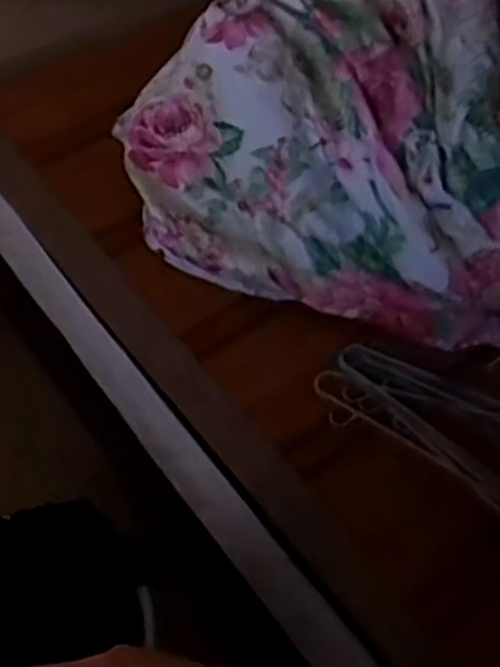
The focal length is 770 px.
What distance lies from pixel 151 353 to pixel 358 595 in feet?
1.191

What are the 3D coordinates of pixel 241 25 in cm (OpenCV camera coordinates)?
(-1.6, -41.4, 106.6)

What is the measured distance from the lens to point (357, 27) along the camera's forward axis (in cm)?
111.2

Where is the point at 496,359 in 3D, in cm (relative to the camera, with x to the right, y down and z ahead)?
(29.5, 3.3, 101.6)

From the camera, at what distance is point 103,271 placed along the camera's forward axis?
0.992 meters

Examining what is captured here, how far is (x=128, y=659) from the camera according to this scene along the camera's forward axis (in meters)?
0.364

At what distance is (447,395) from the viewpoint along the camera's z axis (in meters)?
0.978

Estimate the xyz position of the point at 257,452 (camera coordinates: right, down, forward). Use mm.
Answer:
(5, 137, 897)

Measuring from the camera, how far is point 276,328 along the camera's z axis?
100.6 cm

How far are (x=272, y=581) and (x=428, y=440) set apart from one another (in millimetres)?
248

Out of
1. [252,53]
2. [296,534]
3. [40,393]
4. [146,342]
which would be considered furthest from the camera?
[40,393]

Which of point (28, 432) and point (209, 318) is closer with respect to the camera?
point (209, 318)

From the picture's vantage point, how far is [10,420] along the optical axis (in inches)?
61.91

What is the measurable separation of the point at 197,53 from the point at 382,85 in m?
0.251

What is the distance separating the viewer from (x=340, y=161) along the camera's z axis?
3.450ft

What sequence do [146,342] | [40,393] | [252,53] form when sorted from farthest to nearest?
[40,393], [252,53], [146,342]

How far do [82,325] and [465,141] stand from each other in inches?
21.73

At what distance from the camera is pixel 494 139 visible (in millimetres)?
1063

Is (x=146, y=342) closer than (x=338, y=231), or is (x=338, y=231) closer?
(x=146, y=342)

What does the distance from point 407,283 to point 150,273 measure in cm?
33.1

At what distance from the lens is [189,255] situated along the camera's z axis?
1012 millimetres

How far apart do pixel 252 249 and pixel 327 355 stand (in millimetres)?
166
